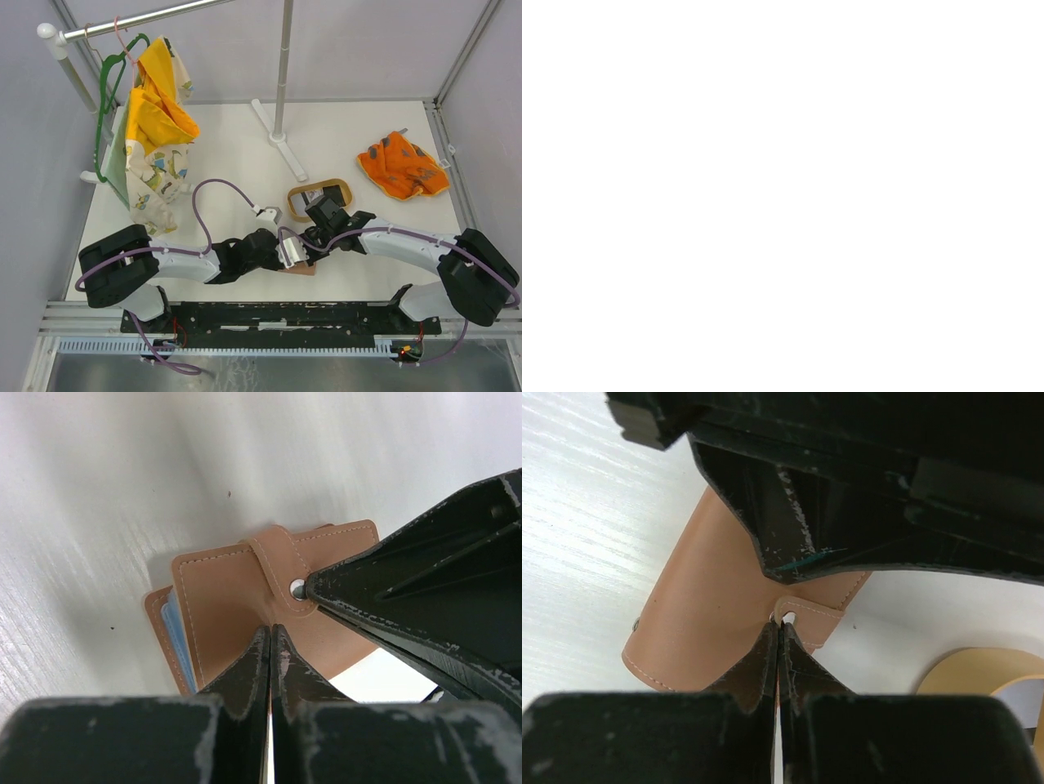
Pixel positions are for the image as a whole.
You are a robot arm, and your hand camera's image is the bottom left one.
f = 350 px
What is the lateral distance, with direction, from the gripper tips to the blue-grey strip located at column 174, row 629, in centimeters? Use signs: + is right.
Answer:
-3.9
